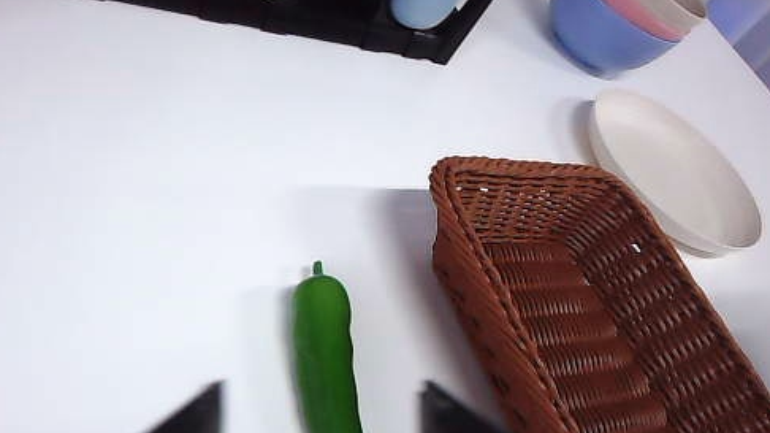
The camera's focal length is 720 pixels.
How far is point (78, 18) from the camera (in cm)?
46.5
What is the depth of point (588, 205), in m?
0.504
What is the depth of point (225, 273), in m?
0.397
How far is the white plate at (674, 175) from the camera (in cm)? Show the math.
Physical span ≈ 19.7 cm
Edge pixels: (598, 96), (746, 246)
Span in the image = √((746 − 598)² + (246 − 96)²) = 211 px
Depth = focal length × physical span ÷ span in the image = 720 × 19.7 ÷ 211 = 67.2 cm
